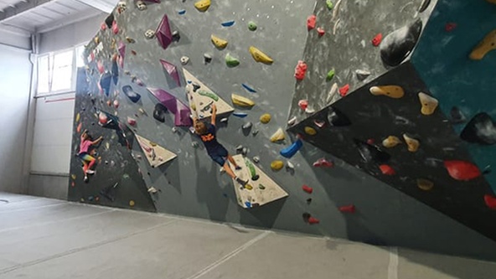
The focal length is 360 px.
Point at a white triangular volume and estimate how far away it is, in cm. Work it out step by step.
Position in the image: (255, 186)
Endpoints: (233, 157), (272, 201)
Apparent span = √((272 - 233)² + (201 - 157)²) = 59 px
Actual span ≈ 80.7 cm
Depth = focal length · actual span / apparent span = 360 · 80.7 / 59 = 492.4 cm
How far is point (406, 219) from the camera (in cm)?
404.3
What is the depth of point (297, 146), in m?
4.538
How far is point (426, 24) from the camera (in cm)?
246.1
